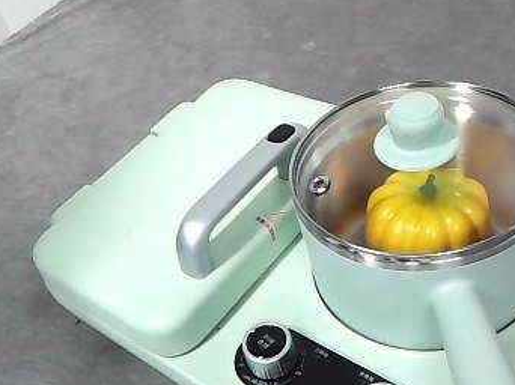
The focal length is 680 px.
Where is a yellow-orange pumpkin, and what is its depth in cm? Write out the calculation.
Position in the image: (428, 212)
Edge pixels: (366, 210), (490, 210)
Apparent span = 490 - 366 = 124 px
Physical span ≈ 7.8 cm
Depth = focal length · physical span / apparent span = 680 · 7.8 / 124 = 42.8 cm
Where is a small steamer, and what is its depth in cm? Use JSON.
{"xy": [413, 291], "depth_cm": 38.6}
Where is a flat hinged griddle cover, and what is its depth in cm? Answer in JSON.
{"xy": [149, 250], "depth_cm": 49.2}
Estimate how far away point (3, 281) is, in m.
0.638
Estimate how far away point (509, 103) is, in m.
0.424
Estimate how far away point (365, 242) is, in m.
0.478
